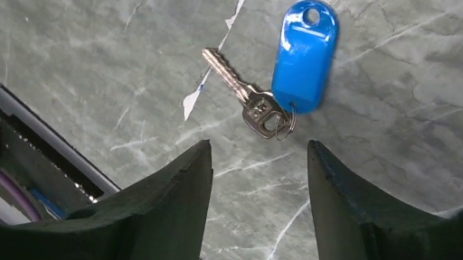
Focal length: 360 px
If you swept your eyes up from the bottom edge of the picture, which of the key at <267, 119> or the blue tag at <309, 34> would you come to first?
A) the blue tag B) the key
B)
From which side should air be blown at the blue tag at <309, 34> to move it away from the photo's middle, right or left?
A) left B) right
A)
